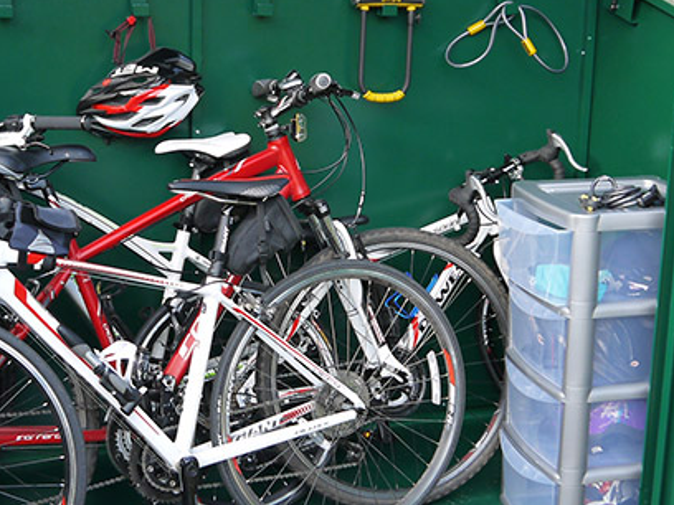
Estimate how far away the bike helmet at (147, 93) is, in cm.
338.9
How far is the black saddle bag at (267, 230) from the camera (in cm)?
321.5
